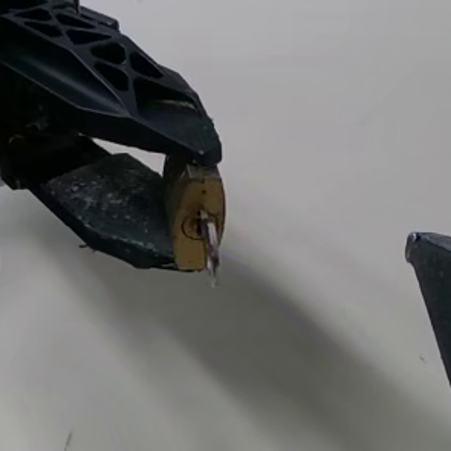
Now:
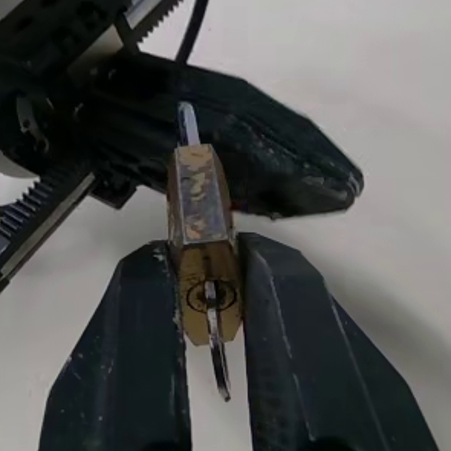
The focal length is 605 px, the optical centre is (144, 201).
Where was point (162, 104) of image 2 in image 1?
moved
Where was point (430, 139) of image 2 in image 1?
[401, 140]
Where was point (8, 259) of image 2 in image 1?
moved
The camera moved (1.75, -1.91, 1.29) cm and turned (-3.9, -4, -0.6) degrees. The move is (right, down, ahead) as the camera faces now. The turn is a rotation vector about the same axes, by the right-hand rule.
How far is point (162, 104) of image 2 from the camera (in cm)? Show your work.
Match in image 1: it moved, so can't triangulate
Depth by eye ≈ 15.3 cm
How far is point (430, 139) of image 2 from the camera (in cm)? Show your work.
Match in image 1: (401, 140)
Lens distortion: small
Corrected for the turn = (401, 140) rotated by (3.9, 4, 0.6) degrees = (456, 98)
Parallax in y = 98 − 139 = -41 px
Pixels from centre = 98 − 201 = -103 px
Depth = (focal length × move down − pixels from centre × move ahead) ÷ parallax = (605 × (-1.91) − (-103) × 1.29) ÷ (-41) = (-1155.55 − (-132.87)) ÷ (-41) = -1022.68 ÷ (-41) = 24.9 cm
